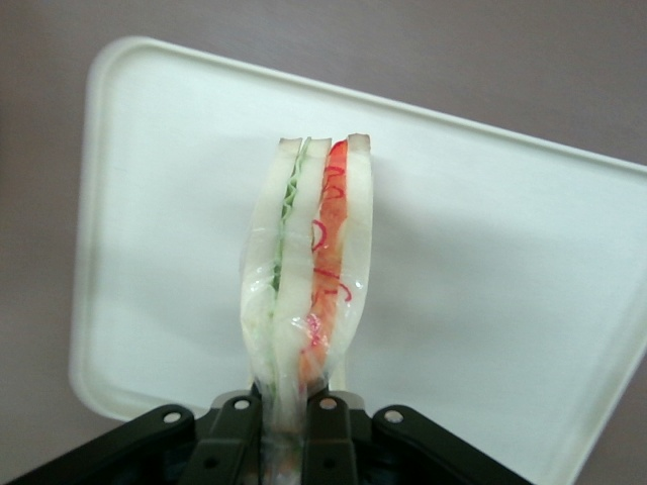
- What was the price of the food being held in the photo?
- Can't tell from the photo
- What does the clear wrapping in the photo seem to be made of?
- Thin plastic film
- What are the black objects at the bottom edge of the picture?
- Gripper fingers
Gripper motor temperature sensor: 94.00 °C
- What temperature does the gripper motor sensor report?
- The gripper motor sensor reports 94.00 °C.
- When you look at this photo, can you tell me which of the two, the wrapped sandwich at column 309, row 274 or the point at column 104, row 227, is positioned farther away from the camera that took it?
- The point at column 104, row 227.
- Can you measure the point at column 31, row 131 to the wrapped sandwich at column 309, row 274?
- 23.6 cm.
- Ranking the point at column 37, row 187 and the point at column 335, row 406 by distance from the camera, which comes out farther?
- The point at column 37, row 187.
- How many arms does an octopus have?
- An octopus has eight arms.
